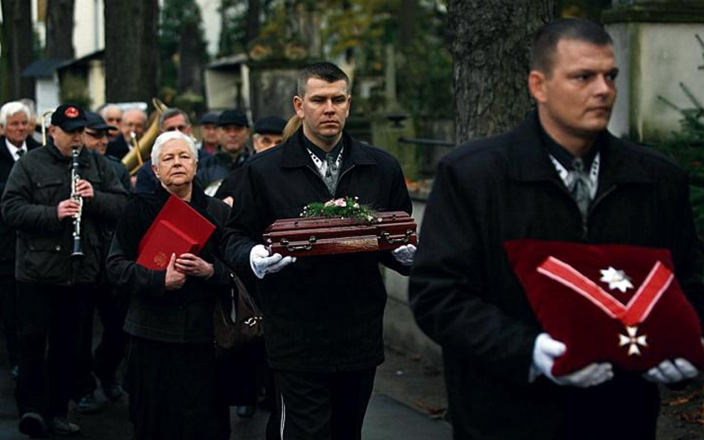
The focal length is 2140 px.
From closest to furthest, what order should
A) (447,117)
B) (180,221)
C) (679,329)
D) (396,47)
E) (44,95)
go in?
1. (679,329)
2. (180,221)
3. (447,117)
4. (396,47)
5. (44,95)

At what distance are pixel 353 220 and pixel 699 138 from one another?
5.61 meters

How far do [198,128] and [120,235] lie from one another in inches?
1404

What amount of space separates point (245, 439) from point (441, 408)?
6.68 feet

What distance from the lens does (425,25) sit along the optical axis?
68844 mm

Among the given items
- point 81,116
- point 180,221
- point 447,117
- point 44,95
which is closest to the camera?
point 180,221

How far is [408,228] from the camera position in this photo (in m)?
9.45

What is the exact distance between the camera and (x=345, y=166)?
9.85 metres

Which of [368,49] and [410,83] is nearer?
[410,83]

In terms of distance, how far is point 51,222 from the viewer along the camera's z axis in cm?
1380

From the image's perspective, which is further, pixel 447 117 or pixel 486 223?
pixel 447 117

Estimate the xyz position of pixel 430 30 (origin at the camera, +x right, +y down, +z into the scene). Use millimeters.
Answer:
(2584, -6271, 70655)

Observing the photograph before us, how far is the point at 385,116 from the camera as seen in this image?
25341 millimetres

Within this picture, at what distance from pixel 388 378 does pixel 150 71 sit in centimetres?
1250

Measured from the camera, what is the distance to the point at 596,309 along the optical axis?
234 inches

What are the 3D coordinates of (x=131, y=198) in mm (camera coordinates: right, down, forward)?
(-1301, -127, 12660)

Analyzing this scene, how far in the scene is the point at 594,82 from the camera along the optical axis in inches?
242

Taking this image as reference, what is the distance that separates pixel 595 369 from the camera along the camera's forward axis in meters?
5.88

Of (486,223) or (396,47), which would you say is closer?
(486,223)

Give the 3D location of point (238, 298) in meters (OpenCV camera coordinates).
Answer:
(-0.60, 0.42, 11.30)

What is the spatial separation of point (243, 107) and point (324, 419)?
47256 mm

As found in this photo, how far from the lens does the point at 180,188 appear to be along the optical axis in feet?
37.7

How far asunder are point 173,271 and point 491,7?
10.8ft
